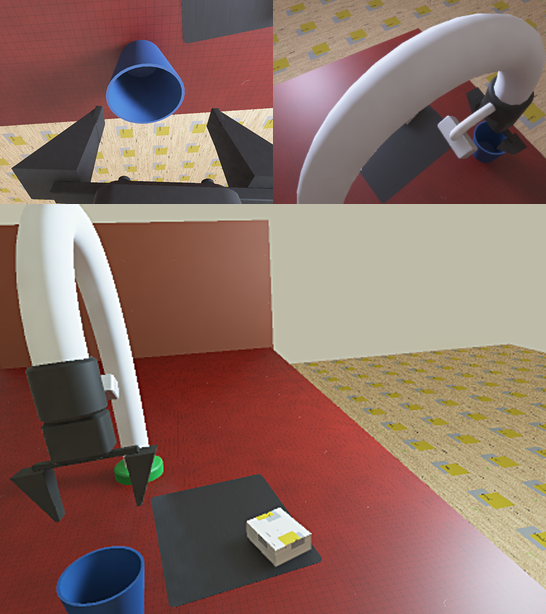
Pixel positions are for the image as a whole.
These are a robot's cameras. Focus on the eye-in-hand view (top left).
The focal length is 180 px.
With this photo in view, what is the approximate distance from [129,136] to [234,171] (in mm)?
1750

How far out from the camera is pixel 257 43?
247mm

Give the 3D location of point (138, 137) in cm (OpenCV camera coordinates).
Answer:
(2.4, 36.5, 183.3)

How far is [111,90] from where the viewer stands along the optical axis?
0.663ft

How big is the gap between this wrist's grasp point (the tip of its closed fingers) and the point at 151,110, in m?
0.097

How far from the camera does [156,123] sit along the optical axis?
1.700 meters

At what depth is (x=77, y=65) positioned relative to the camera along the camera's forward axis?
0.258 metres

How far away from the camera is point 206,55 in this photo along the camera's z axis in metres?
0.257

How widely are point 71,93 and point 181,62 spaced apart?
0.581 feet

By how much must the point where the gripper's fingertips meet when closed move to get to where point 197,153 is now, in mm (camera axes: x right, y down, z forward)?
(688, 579, 1942)

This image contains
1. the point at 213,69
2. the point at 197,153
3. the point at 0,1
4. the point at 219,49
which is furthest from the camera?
the point at 197,153

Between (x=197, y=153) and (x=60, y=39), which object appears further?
(x=197, y=153)

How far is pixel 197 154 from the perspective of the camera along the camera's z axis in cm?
209.3

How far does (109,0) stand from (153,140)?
1766mm

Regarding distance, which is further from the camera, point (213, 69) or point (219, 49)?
point (213, 69)

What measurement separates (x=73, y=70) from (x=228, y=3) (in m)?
0.218

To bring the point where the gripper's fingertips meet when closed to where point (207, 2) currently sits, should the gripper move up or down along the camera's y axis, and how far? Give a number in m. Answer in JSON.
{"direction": "up", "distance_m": 0.126}

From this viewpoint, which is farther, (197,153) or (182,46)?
(197,153)

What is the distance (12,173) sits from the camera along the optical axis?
2211 mm

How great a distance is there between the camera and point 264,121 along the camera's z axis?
1.739 m

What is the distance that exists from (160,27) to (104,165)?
2.155m

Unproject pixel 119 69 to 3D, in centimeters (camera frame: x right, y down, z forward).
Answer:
(-1.7, -3.2, 17.8)

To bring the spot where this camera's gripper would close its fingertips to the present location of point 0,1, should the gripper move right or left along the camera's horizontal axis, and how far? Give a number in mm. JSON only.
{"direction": "left", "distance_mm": 165}

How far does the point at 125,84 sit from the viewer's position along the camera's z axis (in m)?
0.249

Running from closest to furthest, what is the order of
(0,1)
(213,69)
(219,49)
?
(0,1) → (219,49) → (213,69)

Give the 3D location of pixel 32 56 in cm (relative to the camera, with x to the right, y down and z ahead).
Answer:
(-14.1, -6.2, 24.6)

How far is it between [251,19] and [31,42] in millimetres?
280
